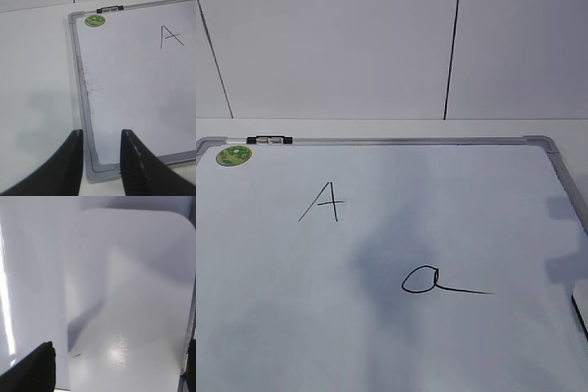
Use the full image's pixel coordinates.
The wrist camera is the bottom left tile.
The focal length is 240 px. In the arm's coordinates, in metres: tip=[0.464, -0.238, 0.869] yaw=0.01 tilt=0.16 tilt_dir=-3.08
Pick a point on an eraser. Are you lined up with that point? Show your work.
Eraser: at (131, 319)
Where the gripper would land: (121, 350)
Gap right in the picture ≈ 0.005 m
Gap up in the picture ≈ 0.018 m
Picture right, in the arm's axes = (cos(yaw), sin(yaw)) = (cos(0.01), sin(0.01)) = (1.000, 0.010)
Picture up, in the arm's axes = (-sin(yaw), cos(yaw)) = (-0.010, 1.000)
Move = gap right * picture right + gap up * picture up = 0.005 * (1.000, 0.010) + 0.018 * (-0.010, 1.000) = (0.005, 0.018) m
Target = tip + move = (0.464, -0.238) + (0.005, 0.018) = (0.469, -0.220) m
Length of the move = sqrt(0.005^2 + 0.018^2) = 0.019 m
Lined up (within 0.02 m)? 0.019 < 0.02, so yes
